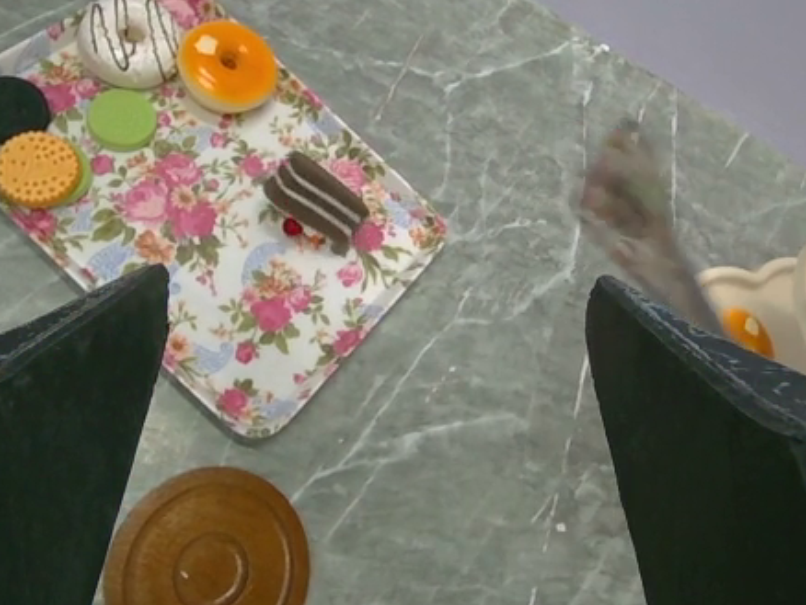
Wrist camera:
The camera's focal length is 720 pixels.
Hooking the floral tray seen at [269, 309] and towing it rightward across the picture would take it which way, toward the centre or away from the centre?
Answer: toward the centre
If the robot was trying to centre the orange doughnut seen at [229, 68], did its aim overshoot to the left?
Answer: no
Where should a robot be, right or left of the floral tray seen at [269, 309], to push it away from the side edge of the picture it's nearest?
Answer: left
